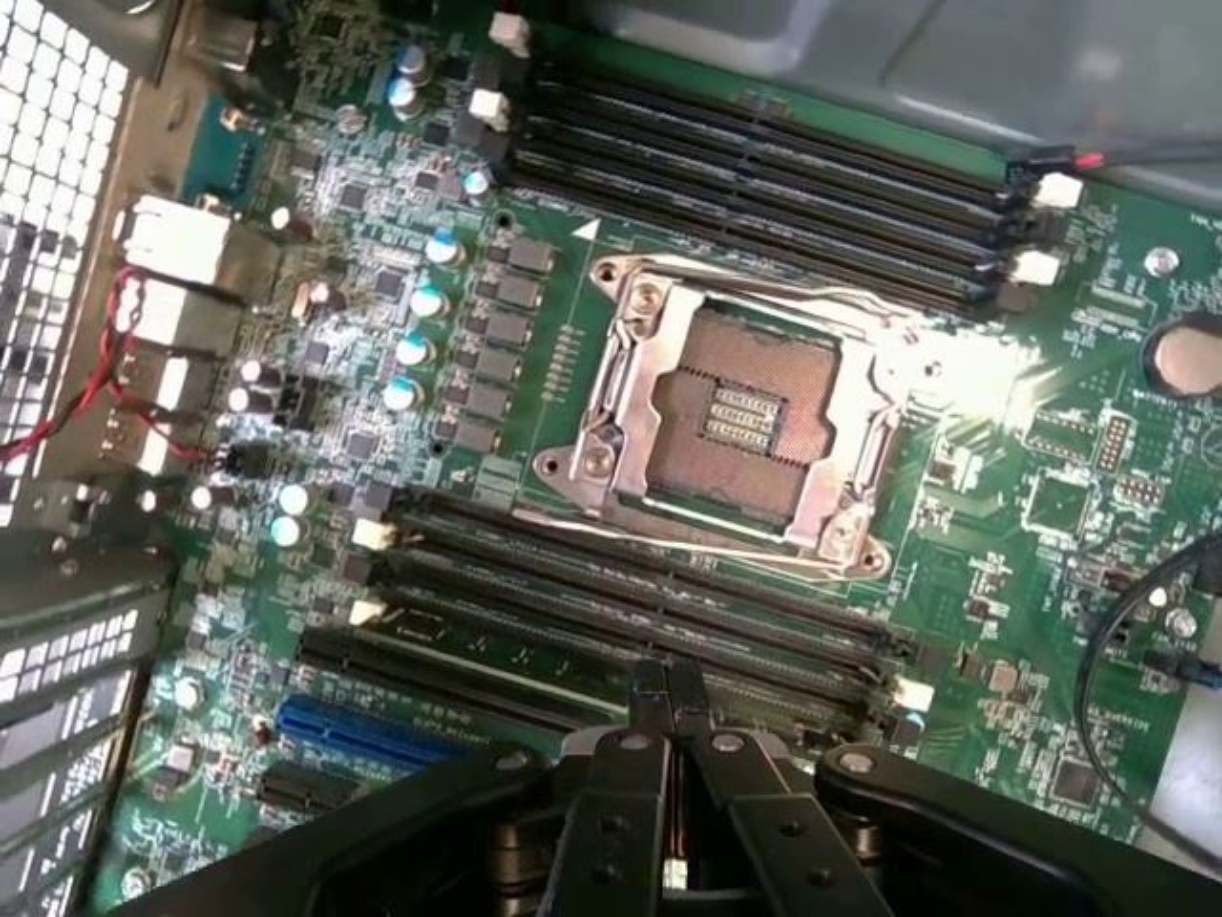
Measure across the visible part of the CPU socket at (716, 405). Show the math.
True size ≈ 8.2 cm
Edges: (597, 382), (893, 441)
Apparent size = √((893 - 597)² + (441 - 382)²) = 302 px
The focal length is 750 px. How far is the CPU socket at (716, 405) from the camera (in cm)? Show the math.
Depth = focal length × true size / apparent size = 750 × 8.2 / 302 = 20.4 cm
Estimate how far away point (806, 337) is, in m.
0.21
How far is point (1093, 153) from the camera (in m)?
0.19
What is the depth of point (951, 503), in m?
0.21
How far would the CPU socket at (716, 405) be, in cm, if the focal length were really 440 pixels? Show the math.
Depth = focal length × true size / apparent size = 440 × 8.2 / 302 = 11.9 cm
